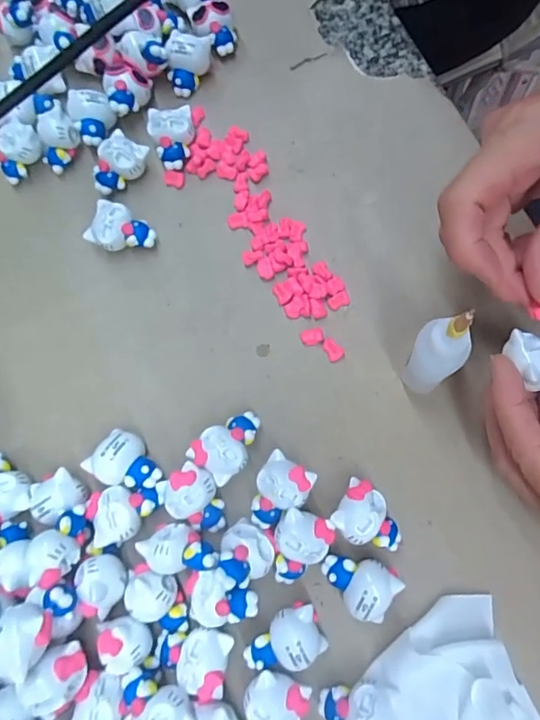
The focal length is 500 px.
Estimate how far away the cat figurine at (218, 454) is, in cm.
24.9
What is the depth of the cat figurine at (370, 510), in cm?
23.9
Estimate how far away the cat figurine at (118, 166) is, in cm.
28.9
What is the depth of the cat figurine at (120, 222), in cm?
27.9
